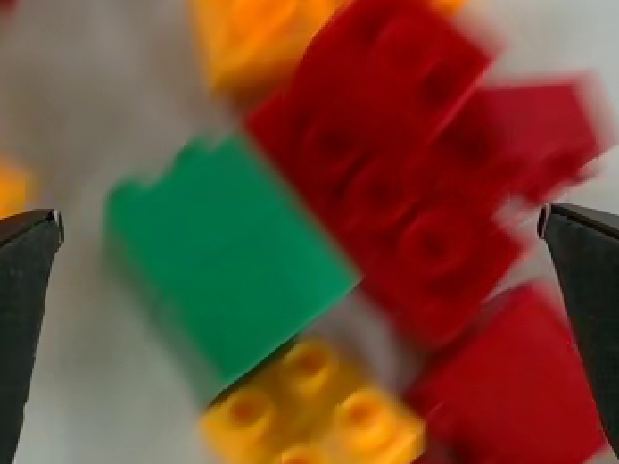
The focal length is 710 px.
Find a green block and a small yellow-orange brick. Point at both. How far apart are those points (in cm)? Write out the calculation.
Green block: pixel (225, 248), depth ≈ 12.8 cm
Small yellow-orange brick: pixel (307, 436), depth ≈ 12.6 cm
Offset in the image plane ≈ 3.7 cm
Depth offset = 12.8 - 12.6 = 0.2 cm
Straight-line distance = √(offset in the image plane² + depth offset²) = √(3.7² + 0.2²) = 3.7 cm
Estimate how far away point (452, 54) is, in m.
0.143
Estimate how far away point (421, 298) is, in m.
0.139
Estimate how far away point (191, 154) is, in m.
0.135
